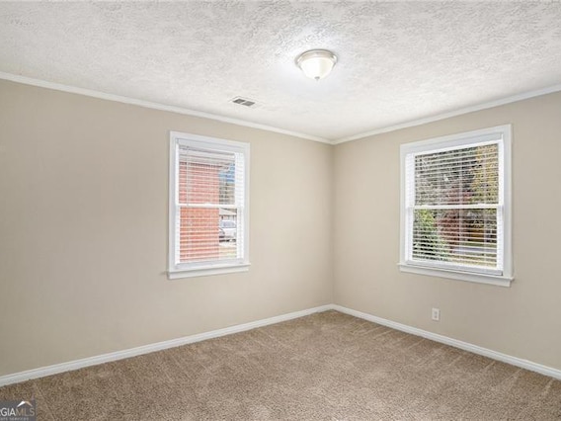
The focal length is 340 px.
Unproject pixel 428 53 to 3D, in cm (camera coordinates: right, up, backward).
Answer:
(105, 111, -241)

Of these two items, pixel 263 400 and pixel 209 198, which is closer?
pixel 263 400

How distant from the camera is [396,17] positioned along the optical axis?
1970 millimetres

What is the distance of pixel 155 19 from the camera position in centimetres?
205

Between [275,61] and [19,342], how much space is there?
3107mm

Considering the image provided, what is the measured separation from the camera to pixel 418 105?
3.51 m

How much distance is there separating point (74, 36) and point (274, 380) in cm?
294

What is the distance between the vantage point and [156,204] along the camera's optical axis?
363cm

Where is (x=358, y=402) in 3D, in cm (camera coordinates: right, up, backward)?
(59, -145, -259)

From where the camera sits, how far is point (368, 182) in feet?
15.2

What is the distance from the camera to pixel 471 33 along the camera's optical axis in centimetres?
212

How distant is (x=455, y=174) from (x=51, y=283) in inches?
162

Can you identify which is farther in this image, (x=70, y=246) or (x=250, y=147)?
(x=250, y=147)

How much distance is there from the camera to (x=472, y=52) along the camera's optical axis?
2.37m

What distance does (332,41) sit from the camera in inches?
88.5

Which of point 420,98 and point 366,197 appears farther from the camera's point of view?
point 366,197

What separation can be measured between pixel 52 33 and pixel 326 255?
402 cm

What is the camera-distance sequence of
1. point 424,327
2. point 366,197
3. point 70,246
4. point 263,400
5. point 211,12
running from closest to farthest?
point 211,12 < point 263,400 < point 70,246 < point 424,327 < point 366,197

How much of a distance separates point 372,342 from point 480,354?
1.06 m

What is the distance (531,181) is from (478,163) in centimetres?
54

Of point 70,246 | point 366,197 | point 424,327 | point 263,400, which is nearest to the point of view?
point 263,400

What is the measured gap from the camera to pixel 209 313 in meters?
3.99

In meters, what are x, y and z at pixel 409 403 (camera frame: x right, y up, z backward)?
(0.97, -1.45, -2.56)
